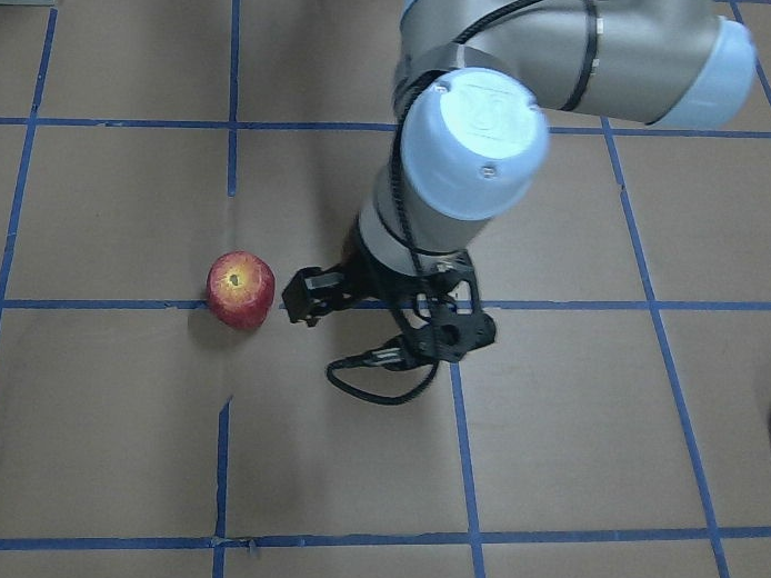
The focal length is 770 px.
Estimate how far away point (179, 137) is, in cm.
95.9
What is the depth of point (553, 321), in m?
0.864
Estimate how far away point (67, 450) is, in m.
0.770
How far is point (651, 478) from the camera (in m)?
0.783
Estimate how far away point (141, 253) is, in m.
0.876
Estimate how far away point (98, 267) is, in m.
0.869
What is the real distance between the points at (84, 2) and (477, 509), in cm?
79.2
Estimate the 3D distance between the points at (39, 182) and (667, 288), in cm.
74.1
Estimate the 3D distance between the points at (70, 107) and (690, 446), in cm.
80.4
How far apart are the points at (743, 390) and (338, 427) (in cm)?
44.0
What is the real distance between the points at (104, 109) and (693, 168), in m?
0.745
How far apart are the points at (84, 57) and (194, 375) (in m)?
0.456
